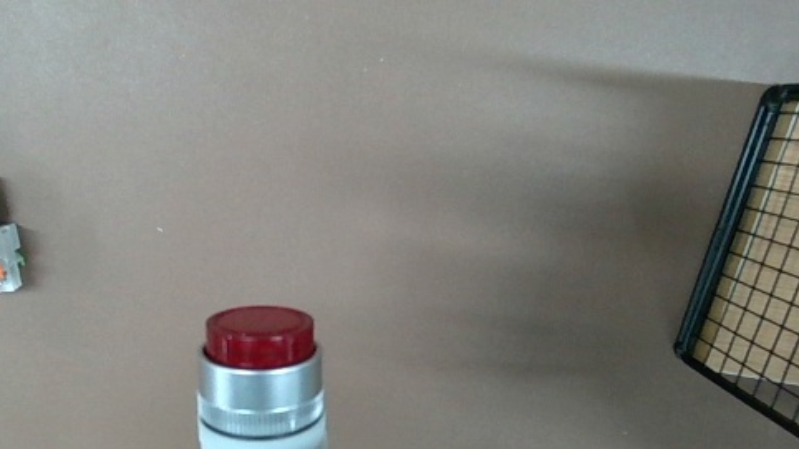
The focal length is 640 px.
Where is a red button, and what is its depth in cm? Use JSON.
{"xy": [249, 338], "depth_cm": 13.0}
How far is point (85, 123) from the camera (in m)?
0.341
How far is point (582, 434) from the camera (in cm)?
39.2
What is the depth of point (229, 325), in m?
0.138
